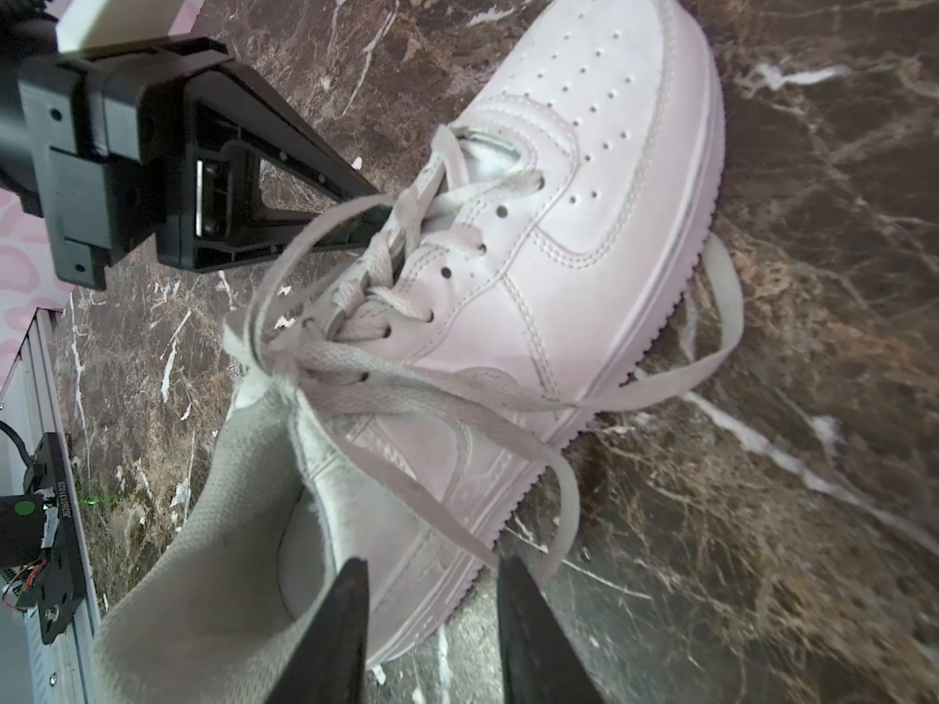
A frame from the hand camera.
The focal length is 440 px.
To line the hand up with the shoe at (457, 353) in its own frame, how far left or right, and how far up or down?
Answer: Right by 0.4 inches, then up by 0.8 inches.
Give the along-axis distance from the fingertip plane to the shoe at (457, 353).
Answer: 2.2 inches.
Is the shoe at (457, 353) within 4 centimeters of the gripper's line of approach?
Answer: Yes.
